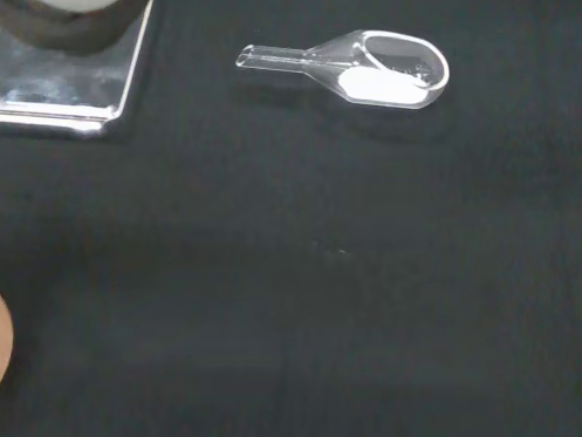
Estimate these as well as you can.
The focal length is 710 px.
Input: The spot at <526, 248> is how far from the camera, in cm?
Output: 32.1 cm, roughly.
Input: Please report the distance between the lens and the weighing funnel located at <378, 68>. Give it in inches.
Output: Maybe 14.2 in.
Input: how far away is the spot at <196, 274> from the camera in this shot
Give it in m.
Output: About 0.316 m from the camera.
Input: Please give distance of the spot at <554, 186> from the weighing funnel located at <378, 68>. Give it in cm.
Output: I get 10.2 cm.
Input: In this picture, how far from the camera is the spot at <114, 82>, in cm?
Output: I'd say 37.4 cm.
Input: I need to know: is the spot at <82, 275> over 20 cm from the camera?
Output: Yep.
